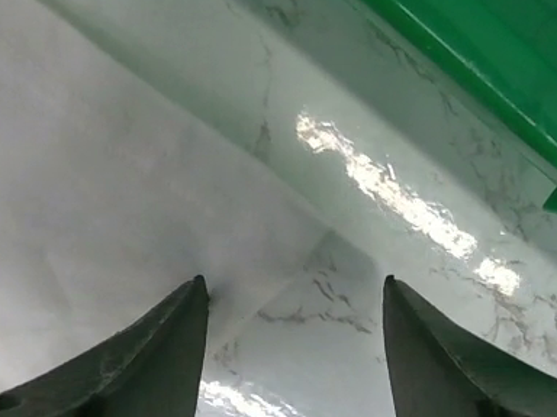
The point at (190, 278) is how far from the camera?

The camera is 0.154 m from the point at (190, 278).

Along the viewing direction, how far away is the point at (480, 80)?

Maybe 0.088 m.

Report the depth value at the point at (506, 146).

Roughly 0.154 m from the viewpoint.

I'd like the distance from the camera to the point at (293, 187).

It's roughly 0.152 m from the lens.

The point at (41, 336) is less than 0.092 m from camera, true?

no

